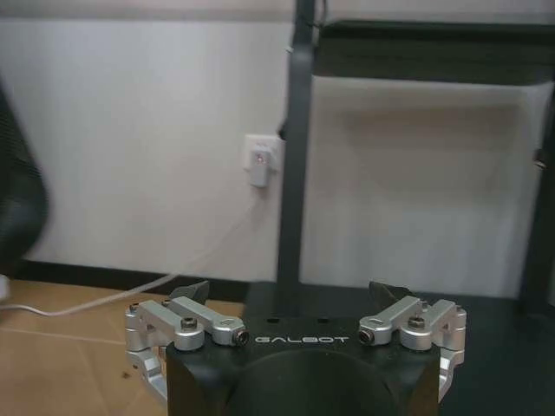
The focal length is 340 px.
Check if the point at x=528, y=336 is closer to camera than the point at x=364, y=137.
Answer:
Yes.
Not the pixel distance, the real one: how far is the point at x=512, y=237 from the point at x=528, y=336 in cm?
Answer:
It comes to 26.1 centimetres.
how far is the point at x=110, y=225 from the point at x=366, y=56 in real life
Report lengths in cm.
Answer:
Roughly 74.2 centimetres in a straight line.
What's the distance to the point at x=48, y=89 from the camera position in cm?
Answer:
Estimated at 85.3 centimetres.
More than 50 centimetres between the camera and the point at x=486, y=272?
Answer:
Yes.
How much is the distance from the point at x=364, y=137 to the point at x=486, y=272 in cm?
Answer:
I get 44.4 centimetres.
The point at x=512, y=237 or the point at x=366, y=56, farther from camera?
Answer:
That would be the point at x=512, y=237.
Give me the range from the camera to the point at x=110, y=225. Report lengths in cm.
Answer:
90.4 centimetres or so.
